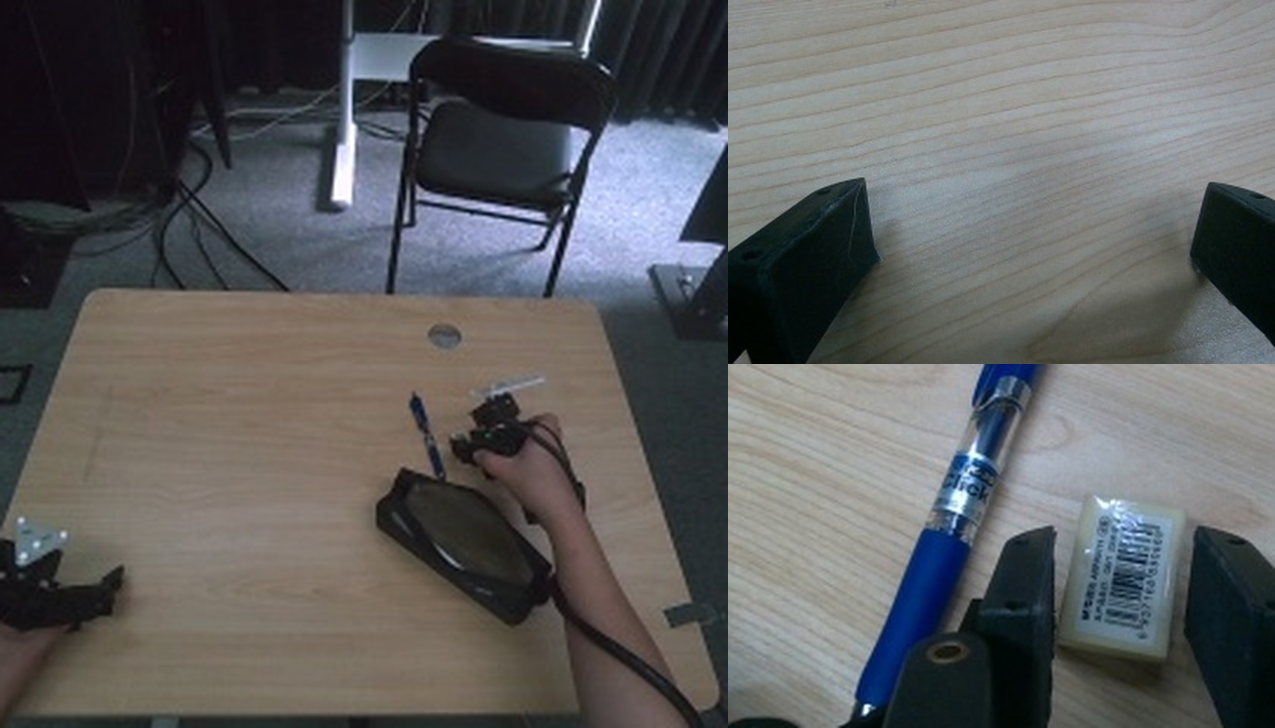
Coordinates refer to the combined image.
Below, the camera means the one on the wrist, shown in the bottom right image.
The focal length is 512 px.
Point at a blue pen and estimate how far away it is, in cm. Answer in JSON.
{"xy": [968, 491], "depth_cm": 11.6}
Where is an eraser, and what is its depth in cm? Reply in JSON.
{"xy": [1126, 576], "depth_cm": 10.4}
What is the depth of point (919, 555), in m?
0.11
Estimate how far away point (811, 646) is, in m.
0.12
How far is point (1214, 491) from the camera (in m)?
0.12
